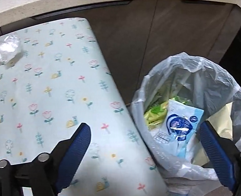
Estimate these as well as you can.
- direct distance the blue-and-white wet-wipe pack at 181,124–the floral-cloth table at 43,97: 27.0 cm
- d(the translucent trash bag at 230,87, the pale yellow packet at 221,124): 9.9 cm
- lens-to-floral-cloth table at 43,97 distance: 25.1 cm
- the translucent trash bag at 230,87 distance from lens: 29.7 cm
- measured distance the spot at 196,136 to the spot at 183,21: 49.7 cm
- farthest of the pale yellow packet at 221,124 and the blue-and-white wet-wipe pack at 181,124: the blue-and-white wet-wipe pack
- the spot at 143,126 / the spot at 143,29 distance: 43.8 cm
